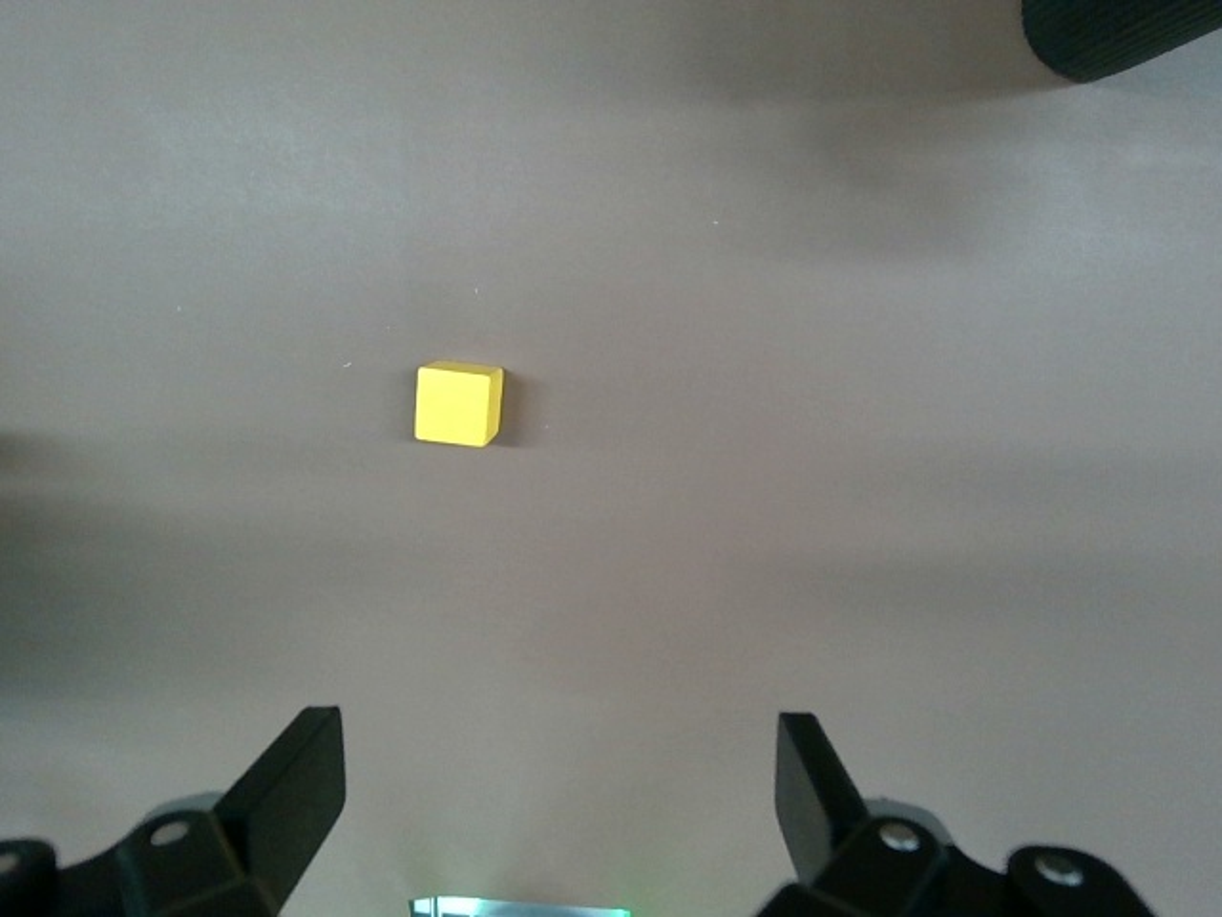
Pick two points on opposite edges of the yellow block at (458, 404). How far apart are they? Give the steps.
True size: about 5.4 cm
Endpoints: (454, 443), (463, 363)
Size in pixels = sqrt((463 - 454)^2 + (443 - 363)^2) = 81 px
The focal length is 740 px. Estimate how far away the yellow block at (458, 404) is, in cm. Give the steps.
Distance from the camera = focal length * true size / size in pixels = 740 * 5.4 / 81 = 49.3 cm
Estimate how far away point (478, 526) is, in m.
0.568
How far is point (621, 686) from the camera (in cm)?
59.4
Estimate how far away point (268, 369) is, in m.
0.547
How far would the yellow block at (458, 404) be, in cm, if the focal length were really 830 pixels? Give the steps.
Distance from the camera = focal length * true size / size in pixels = 830 * 5.4 / 81 = 55.3 cm
